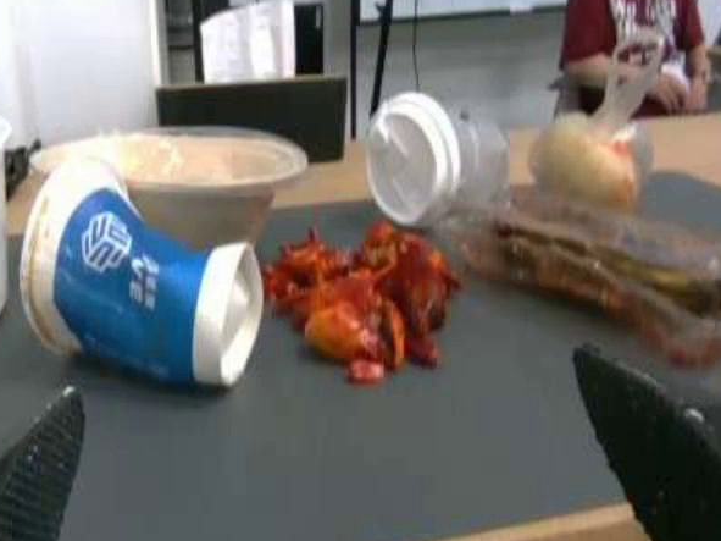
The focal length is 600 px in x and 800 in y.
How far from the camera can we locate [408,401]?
0.297 metres

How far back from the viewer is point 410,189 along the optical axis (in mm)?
498

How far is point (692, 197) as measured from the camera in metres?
0.596

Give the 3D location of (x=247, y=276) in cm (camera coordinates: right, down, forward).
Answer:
(-6.1, 0.2, 31.3)

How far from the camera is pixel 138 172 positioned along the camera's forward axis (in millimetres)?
467

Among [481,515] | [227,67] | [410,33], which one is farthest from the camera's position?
[410,33]

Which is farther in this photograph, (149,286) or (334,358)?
(334,358)

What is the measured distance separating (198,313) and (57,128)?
1.763 feet

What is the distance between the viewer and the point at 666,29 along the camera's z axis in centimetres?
222.2

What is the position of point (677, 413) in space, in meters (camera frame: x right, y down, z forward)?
(0.046, 0.016, 0.093)

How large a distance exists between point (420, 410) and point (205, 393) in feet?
0.354

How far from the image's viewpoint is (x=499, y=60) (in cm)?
308.4

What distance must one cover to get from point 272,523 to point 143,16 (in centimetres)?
60.0

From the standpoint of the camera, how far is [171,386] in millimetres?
297

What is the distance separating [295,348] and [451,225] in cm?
16.3

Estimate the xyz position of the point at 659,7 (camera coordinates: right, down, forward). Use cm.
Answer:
(101.7, -67.3, 225.4)

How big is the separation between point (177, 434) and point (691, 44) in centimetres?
244.1

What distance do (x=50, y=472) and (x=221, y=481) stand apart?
15.2 centimetres

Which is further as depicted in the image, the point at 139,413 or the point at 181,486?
the point at 139,413

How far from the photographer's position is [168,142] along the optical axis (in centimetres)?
47.9

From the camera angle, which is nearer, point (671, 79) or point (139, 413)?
point (139, 413)

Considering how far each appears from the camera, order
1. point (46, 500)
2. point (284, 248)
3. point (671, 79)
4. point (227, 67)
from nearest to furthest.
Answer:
point (46, 500), point (284, 248), point (227, 67), point (671, 79)

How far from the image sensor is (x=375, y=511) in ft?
0.759
